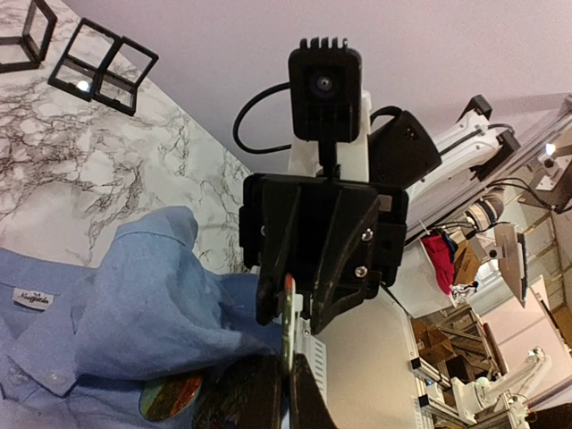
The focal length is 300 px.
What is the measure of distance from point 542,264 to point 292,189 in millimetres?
4533

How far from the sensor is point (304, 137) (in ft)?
0.511

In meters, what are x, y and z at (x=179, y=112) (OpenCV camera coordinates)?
(-0.186, -0.176, 0.506)

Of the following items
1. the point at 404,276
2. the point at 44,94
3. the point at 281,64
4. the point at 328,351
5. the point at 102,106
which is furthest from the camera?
the point at 404,276

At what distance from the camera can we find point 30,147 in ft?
0.770

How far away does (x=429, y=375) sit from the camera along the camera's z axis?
2.224 feet

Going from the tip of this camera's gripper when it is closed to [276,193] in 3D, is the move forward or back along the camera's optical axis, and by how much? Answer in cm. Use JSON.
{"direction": "forward", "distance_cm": 6.5}

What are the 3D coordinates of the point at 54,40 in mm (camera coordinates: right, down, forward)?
(-358, -265, 331)

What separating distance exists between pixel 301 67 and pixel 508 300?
12.369 ft

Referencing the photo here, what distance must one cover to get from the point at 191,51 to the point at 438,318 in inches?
142.88

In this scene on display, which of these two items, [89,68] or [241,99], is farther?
[241,99]

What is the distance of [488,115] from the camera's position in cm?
33.8

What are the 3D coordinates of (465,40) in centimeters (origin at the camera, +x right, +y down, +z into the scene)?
(36.4, -34.0, 47.1)

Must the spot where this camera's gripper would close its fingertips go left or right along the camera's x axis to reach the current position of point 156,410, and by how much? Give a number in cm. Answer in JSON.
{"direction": "left", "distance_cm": 9.0}

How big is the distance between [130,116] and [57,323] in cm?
32.0

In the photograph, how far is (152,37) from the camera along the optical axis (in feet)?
1.679

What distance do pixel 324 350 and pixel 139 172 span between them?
376 mm

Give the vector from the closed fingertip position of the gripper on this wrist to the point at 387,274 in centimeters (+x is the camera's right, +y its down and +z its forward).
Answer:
(6.2, -1.4, 8.1)

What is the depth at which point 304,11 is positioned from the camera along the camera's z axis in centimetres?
48.1

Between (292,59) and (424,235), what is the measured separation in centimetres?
68.1

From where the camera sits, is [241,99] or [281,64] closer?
[281,64]

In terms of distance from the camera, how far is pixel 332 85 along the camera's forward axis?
13.7 cm

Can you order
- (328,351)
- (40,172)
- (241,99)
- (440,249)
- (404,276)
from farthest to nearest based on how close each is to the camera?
(404,276) > (440,249) > (241,99) > (328,351) > (40,172)

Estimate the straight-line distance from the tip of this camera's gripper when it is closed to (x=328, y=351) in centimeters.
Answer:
40.3

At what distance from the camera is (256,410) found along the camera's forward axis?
62 millimetres

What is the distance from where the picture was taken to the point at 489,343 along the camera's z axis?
237.5 cm

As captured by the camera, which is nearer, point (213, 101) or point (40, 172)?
point (40, 172)
